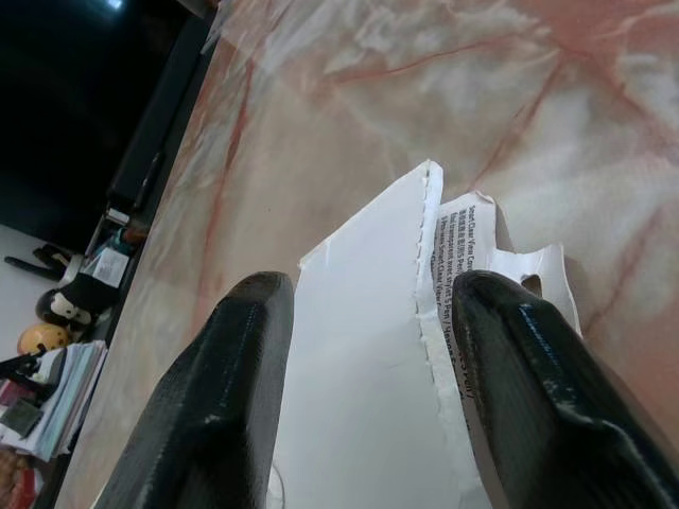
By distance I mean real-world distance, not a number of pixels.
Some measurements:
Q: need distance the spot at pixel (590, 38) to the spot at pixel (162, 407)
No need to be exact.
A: 159 millimetres
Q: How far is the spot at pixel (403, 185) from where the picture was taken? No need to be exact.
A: 164 millimetres
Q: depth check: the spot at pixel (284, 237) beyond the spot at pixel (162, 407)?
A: Yes
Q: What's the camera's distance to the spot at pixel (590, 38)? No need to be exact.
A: 138 millimetres
